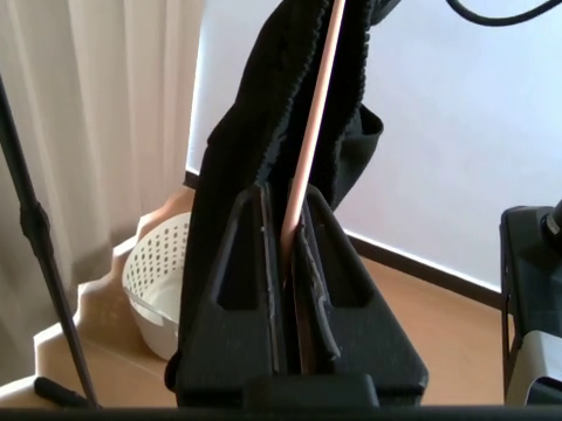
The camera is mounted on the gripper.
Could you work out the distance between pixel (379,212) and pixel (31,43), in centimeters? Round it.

121 cm

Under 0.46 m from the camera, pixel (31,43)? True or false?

false

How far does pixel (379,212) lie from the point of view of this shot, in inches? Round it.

58 in

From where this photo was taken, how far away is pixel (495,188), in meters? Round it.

1.26 m

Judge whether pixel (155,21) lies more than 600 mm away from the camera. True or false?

true

